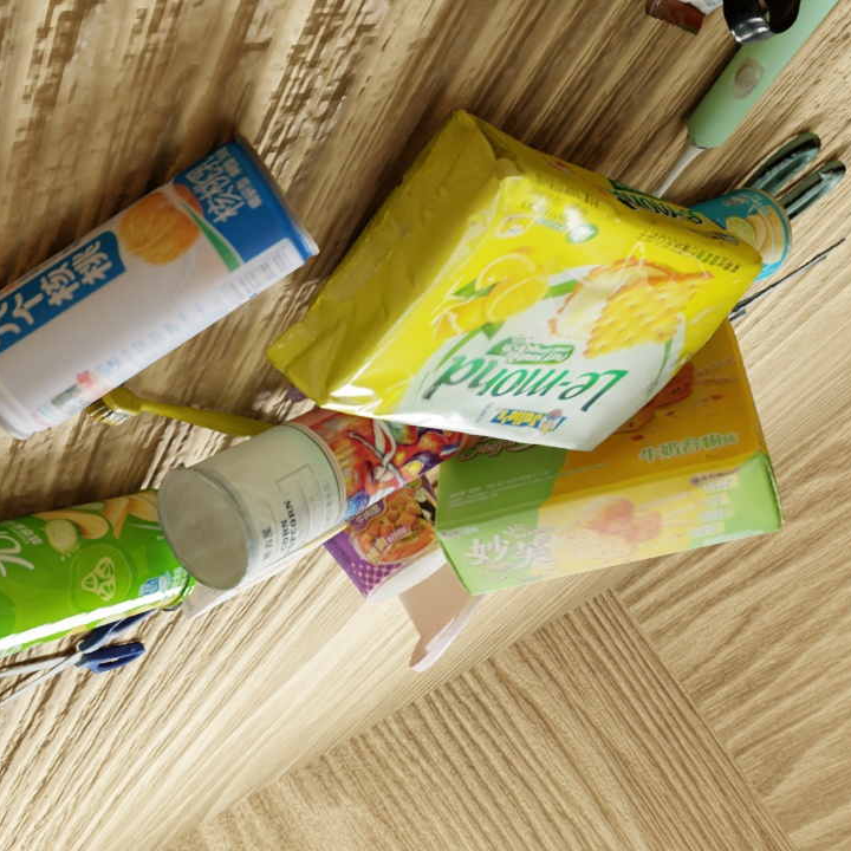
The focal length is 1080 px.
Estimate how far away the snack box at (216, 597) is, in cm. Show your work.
Opposite edges: (181, 608), (345, 526)
True span across the line of sight ≈ 13.5 cm
Span in the image = √((345 - 181)² + (608 - 526)²) = 183 px
Depth = focal length × true span / span in the image = 1080 × 13.5 / 183 = 79.7 cm
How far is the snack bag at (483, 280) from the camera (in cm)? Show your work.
Opposite edges: (268, 358), (760, 258)
True span across the line of sight ≈ 26.1 cm
Span in the image = √((760 - 268)² + (358 - 258)²) = 502 px
Depth = focal length × true span / span in the image = 1080 × 26.1 / 502 = 56.2 cm
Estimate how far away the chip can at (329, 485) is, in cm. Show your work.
Opposite edges: (180, 562), (468, 436)
True span across the line of sight ≈ 18.7 cm
Span in the image = √((468 - 180)² + (562 - 436)²) = 314 px
Depth = focal length × true span / span in the image = 1080 × 18.7 / 314 = 64.3 cm
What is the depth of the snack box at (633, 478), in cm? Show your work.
Opposite edges: (435, 524), (763, 431)
True span across the line of sight ≈ 22.8 cm
Span in the image = √((763 - 435)² + (524 - 431)²) = 341 px
Depth = focal length × true span / span in the image = 1080 × 22.8 / 341 = 72.2 cm
